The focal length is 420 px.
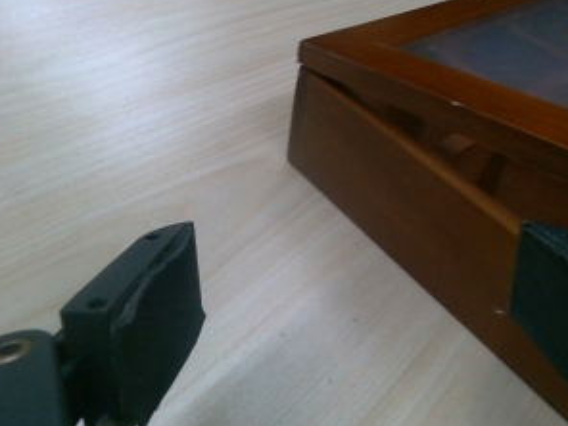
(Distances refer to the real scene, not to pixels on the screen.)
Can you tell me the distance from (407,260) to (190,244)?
4.00 inches

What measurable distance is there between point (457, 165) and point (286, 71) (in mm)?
147

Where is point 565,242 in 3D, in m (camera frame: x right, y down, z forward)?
(0.056, 0.006, 0.078)

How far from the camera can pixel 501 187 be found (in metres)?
0.13

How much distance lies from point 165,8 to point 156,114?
113 millimetres

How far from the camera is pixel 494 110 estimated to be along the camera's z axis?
0.362 ft

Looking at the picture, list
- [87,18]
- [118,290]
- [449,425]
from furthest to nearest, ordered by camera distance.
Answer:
[87,18], [449,425], [118,290]

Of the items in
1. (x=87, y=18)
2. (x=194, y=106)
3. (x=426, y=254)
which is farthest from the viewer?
(x=87, y=18)

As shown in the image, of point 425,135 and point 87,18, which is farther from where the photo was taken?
point 87,18

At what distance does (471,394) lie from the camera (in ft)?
0.46

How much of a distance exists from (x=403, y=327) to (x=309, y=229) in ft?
0.18

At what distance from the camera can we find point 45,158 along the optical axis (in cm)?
19.0

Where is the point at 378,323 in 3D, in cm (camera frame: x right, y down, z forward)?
(3.6, 4.2, 15.3)

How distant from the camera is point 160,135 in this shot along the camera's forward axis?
206 millimetres

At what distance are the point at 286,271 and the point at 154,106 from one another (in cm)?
11.7

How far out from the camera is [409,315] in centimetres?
15.6

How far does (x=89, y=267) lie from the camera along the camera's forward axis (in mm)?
158

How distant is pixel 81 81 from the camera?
226 millimetres

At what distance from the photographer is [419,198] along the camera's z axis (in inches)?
5.84

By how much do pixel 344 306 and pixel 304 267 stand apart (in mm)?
22

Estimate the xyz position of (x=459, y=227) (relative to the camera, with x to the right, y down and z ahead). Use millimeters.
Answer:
(61, 5, 139)

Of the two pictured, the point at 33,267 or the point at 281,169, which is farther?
the point at 281,169
